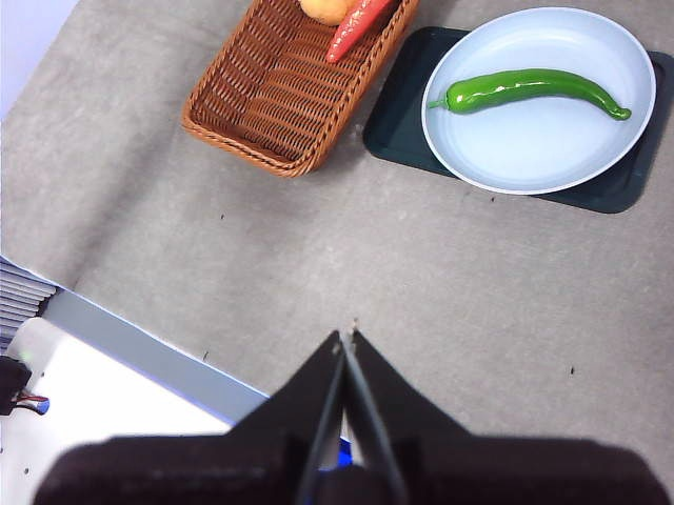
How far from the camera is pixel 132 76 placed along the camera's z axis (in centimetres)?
68.2

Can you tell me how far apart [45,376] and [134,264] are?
0.578ft

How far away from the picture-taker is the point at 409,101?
508 mm

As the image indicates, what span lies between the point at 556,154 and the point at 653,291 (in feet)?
0.47

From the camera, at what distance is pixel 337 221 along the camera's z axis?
0.49 meters

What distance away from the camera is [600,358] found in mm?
376

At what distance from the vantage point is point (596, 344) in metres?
0.38

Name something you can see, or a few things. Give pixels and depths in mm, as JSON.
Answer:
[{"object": "plate", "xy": [538, 148], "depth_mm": 441}, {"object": "basket", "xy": [290, 91], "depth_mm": 558}, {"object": "pepper", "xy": [528, 88], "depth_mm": 440}]

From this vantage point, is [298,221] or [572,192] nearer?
[572,192]

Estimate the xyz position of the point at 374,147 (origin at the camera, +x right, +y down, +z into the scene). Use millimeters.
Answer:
(31, -110, 504)

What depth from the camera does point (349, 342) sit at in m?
0.12

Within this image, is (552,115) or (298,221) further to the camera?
(298,221)

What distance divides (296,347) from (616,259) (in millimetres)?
295

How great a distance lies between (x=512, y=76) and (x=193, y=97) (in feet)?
1.11

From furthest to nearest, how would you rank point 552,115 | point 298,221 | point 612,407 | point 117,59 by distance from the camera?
point 117,59, point 298,221, point 552,115, point 612,407

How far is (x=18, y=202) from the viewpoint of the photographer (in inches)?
26.66

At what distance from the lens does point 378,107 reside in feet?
1.70

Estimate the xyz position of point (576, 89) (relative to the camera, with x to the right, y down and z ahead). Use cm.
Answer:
(20.7, -14.5, 42.8)
